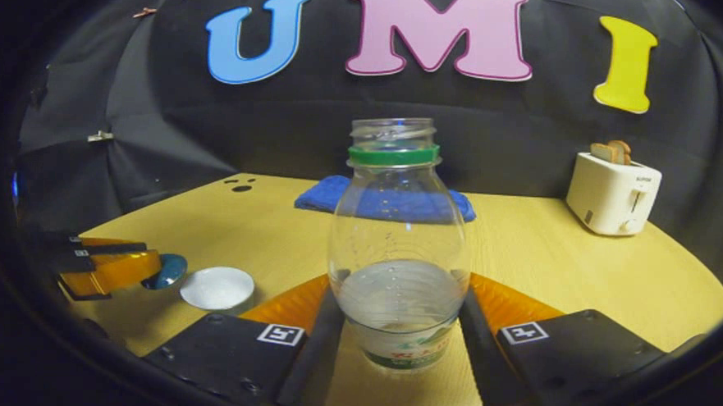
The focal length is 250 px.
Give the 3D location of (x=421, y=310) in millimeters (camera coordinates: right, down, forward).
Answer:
(24, 53, 95)

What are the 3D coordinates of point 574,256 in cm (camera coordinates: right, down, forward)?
(33.0, 10.4, 27.0)

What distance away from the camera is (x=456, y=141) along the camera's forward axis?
49.6 centimetres

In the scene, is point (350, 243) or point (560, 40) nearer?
point (350, 243)

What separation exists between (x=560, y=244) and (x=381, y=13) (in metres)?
0.612

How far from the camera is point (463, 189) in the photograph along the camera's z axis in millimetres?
563

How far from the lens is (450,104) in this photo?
451mm

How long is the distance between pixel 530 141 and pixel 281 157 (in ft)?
2.038

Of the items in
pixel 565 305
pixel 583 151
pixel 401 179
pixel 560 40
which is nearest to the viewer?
pixel 401 179

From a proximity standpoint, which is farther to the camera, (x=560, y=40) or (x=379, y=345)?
(x=560, y=40)

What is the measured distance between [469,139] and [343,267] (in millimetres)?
488

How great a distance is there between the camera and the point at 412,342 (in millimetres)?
101

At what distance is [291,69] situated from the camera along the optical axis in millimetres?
481

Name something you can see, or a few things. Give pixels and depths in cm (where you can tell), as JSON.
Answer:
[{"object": "lid", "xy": [165, 271]}, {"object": "clear water bottle", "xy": [399, 247]}, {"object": "teacup", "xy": [217, 287]}, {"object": "counter", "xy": [571, 263], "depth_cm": 25.6}]

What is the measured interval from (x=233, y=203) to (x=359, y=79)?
406 millimetres

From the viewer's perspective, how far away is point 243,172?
2.324ft

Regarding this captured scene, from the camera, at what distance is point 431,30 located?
0.356 meters

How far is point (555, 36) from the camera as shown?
10.09 inches
